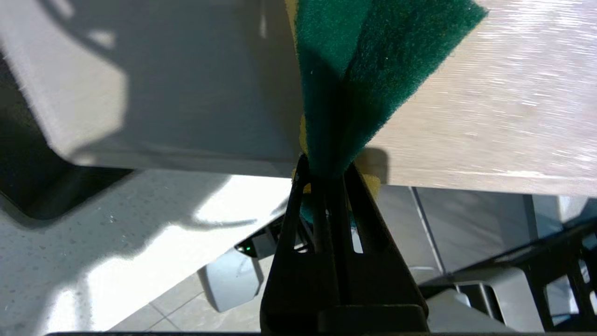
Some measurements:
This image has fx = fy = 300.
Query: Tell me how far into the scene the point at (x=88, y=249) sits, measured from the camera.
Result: The point at (x=88, y=249) sits about 23.0 cm away.
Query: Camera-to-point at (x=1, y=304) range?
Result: I'd say 22.1 cm.
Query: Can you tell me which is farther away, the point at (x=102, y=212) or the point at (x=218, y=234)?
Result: My answer is the point at (x=218, y=234).
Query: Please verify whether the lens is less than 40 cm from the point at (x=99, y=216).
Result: yes
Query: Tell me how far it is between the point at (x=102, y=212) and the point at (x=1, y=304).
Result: Best guess: 9.7 cm.
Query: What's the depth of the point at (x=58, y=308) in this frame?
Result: Somewhere near 23.5 cm.
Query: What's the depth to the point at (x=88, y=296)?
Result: It's roughly 24.0 cm from the lens.
